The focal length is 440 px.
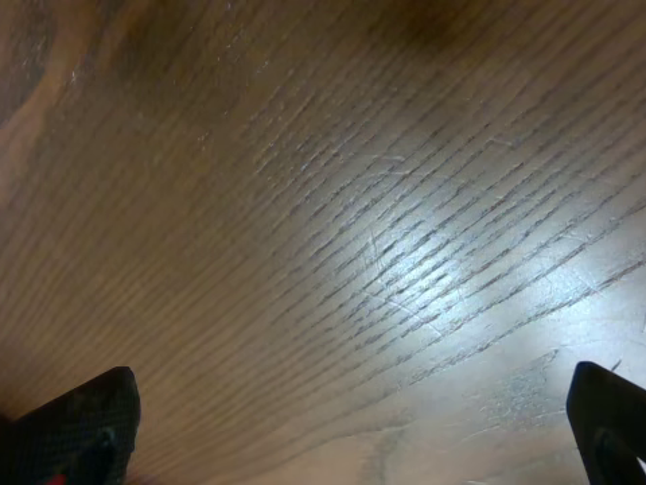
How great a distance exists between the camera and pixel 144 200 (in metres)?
0.160

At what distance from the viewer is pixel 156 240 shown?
16.8 cm

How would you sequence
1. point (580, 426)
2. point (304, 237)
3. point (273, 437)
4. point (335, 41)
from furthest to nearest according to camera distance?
point (273, 437)
point (304, 237)
point (335, 41)
point (580, 426)

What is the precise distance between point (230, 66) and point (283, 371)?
0.401ft

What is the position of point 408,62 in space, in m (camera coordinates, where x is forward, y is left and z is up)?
(0.122, -0.024, 0.051)

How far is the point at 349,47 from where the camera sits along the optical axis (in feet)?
0.404

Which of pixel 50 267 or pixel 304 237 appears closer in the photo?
pixel 304 237

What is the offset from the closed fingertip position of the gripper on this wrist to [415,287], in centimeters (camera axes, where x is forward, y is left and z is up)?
(6.2, -2.8, 1.8)

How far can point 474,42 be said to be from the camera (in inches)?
4.58

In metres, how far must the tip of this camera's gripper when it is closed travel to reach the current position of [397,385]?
0.094

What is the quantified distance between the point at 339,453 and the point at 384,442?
0.024 meters

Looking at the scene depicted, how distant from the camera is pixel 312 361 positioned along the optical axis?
0.601 feet

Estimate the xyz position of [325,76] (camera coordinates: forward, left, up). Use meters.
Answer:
(0.128, -0.001, 0.049)

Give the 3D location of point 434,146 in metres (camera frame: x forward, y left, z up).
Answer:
(0.132, -0.034, 0.029)

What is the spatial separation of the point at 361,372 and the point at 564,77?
130 millimetres

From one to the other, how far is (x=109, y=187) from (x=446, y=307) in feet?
0.424

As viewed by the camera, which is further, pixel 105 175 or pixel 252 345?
pixel 252 345

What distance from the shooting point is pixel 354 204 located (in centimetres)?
14.6

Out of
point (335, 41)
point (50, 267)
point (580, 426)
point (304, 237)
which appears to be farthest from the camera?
point (50, 267)

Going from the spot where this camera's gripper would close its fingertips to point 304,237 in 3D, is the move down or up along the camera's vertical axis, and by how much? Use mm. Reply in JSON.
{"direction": "up", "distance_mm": 36}

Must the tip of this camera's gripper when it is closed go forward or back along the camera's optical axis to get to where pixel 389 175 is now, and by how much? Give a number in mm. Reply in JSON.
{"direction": "forward", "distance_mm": 44}

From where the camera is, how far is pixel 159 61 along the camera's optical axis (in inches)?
5.33

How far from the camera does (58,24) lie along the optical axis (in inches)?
5.35

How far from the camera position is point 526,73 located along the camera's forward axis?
0.385ft

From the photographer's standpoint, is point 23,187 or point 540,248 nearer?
point 540,248

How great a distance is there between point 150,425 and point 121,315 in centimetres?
6.8

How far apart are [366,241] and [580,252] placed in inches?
2.80
